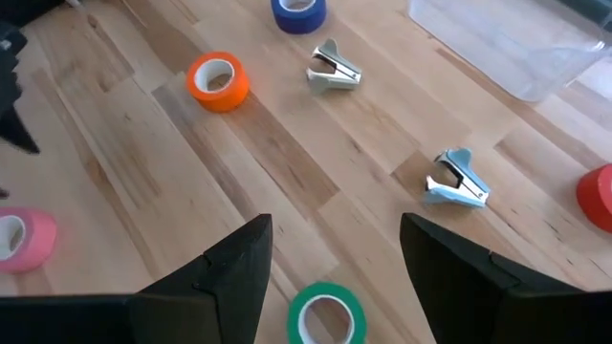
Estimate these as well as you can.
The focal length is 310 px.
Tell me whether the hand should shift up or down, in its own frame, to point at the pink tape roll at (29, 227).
down
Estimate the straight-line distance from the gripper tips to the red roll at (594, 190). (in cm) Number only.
26.3
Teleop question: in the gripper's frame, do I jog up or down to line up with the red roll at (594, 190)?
down
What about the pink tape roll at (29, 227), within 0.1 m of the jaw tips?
No
